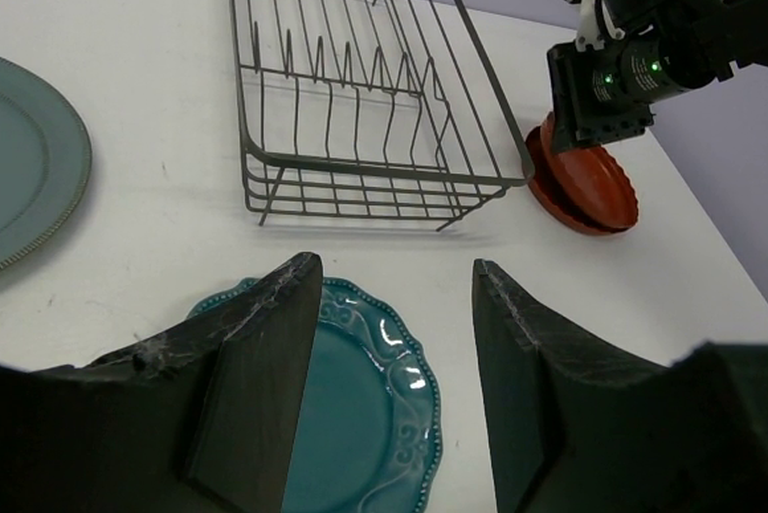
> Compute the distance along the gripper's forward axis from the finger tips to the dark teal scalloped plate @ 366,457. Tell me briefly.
1.5 centimetres or so.
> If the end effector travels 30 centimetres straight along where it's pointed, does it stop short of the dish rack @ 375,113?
yes
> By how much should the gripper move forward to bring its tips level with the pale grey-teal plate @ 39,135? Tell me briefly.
Something like 20.6 centimetres.
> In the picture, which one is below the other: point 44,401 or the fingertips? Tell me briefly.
In the picture, point 44,401 is below the fingertips.
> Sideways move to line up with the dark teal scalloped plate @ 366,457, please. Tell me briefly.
Best guess: 2.8 centimetres left.
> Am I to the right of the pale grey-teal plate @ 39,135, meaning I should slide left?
yes
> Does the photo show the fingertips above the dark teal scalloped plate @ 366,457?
Yes.
